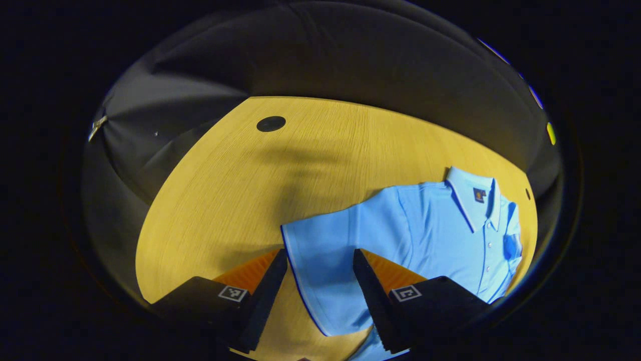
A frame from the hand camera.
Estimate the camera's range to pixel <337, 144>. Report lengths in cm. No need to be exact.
Approximately 24 centimetres

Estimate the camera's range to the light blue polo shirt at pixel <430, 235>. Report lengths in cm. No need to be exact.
Approximately 15 centimetres

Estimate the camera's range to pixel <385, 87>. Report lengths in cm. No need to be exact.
Approximately 24 centimetres

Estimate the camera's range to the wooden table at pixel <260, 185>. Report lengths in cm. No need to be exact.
Approximately 19 centimetres

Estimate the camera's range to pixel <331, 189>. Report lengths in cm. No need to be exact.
Approximately 19 centimetres

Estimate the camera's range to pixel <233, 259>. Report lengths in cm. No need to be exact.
Approximately 13 centimetres

